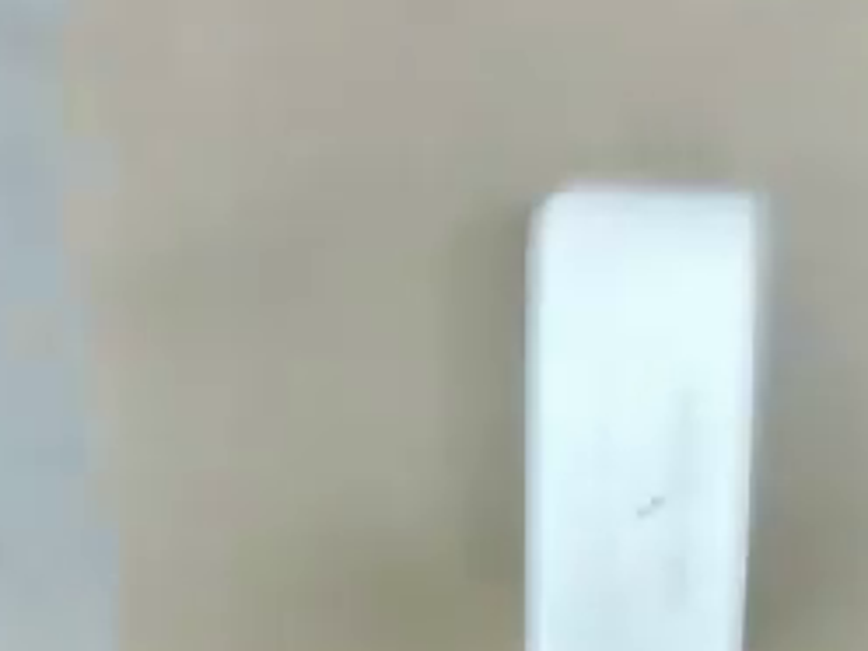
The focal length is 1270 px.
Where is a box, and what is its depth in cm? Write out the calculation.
Pixel: (645, 477)
Edges: (525, 475), (752, 484)
Size in the image = √((752 − 525)² + (484 − 475)²) = 227 px
Actual size ≈ 5.0 cm
Depth = focal length × actual size / size in the image = 1270 × 5.0 / 227 = 28.0 cm
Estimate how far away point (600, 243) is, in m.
0.269
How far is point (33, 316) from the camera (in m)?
1.359
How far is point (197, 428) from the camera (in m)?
0.376
